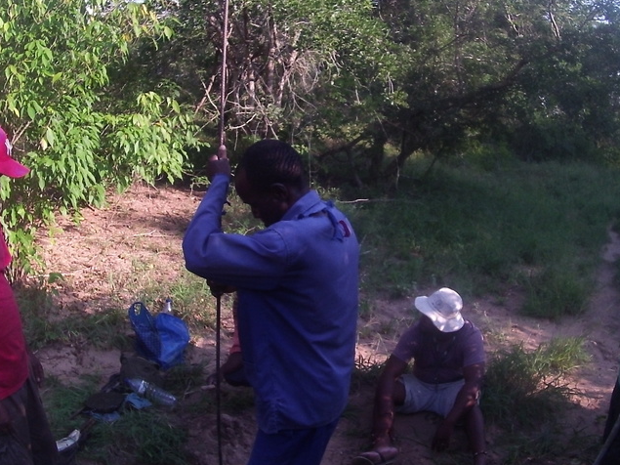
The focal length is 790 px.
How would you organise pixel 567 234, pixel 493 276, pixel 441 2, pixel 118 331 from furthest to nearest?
pixel 441 2 → pixel 567 234 → pixel 493 276 → pixel 118 331

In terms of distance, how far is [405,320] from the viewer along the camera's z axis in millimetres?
6479

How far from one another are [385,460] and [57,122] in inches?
126

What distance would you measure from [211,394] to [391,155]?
687 centimetres

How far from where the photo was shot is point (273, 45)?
8.81 meters

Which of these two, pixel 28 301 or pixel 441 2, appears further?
pixel 441 2

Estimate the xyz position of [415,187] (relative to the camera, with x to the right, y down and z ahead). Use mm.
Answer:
(1397, -602, 10469)

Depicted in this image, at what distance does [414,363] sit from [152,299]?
2.26 m

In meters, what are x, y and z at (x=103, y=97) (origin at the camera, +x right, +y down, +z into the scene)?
(-1.82, -1.20, 6.94)

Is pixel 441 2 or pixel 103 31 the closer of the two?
pixel 103 31

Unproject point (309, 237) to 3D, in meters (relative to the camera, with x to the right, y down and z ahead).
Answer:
(0.00, 0.02, 2.34)

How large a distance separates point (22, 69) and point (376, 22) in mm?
4572

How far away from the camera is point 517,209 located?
9.86 metres

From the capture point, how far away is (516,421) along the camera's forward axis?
16.2 ft

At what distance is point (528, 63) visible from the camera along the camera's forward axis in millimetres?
9997

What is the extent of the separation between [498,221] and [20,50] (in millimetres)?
5675

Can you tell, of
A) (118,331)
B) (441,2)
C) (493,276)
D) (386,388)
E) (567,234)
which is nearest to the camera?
(386,388)

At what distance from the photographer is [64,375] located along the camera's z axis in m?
5.05

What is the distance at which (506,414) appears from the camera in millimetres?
4935

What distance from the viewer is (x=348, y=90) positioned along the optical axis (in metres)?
9.18

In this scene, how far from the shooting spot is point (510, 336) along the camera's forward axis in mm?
6399

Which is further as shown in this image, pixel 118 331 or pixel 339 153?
pixel 339 153

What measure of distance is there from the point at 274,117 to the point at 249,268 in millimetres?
6786
